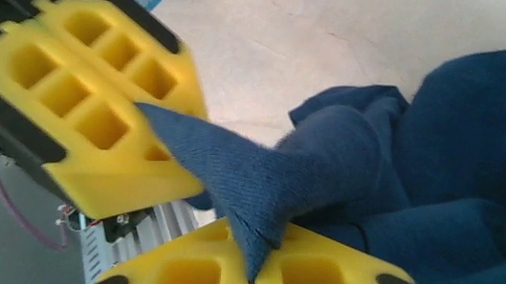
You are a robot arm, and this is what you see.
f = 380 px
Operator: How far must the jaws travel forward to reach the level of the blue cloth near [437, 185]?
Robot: 0.119 m
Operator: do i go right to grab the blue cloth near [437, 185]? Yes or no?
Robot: yes
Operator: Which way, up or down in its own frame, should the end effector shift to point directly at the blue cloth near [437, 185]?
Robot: down
